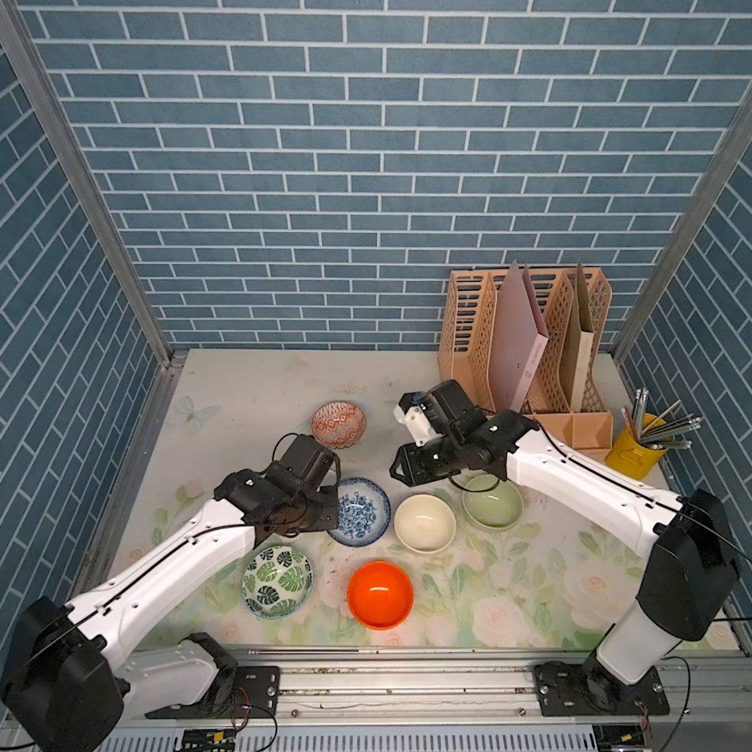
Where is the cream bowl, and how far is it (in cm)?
(425, 524), 92.5 cm
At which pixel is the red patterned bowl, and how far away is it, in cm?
(338, 425), 107.8 cm
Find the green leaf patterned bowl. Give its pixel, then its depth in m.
(277, 580), 0.860 m
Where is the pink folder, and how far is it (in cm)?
(515, 366), 94.3 cm
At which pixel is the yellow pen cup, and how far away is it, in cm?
(630, 457), 95.1 cm
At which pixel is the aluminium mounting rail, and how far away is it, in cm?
(319, 687), 77.0 cm
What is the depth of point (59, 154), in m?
0.848
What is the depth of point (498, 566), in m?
0.888
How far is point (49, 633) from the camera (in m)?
0.436
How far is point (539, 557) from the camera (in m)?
0.904
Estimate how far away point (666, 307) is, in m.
1.085
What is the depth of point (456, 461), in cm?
68.1
